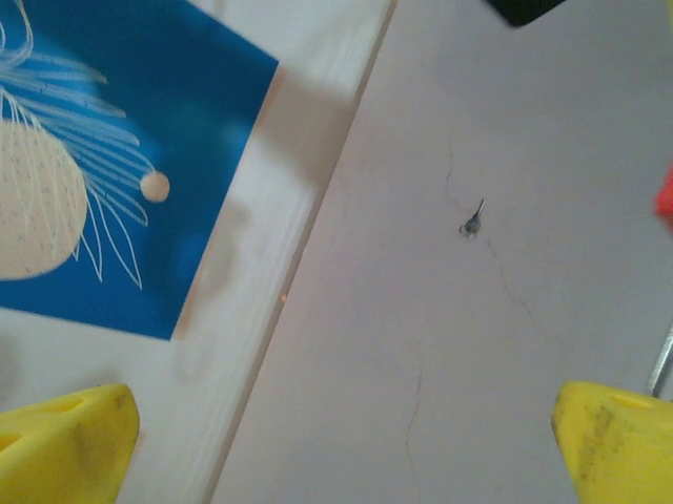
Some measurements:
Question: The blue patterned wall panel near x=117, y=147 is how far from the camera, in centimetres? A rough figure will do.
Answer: 49 centimetres or so.

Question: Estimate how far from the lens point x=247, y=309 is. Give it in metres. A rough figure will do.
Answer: Close to 0.61 metres.

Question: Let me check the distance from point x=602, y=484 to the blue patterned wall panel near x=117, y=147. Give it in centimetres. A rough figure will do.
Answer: Straight line: 54 centimetres.

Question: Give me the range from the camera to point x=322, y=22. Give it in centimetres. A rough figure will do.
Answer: I'd say 60 centimetres.

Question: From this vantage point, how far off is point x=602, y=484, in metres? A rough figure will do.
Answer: Maybe 0.08 metres.

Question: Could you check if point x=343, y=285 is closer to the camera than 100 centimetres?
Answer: yes

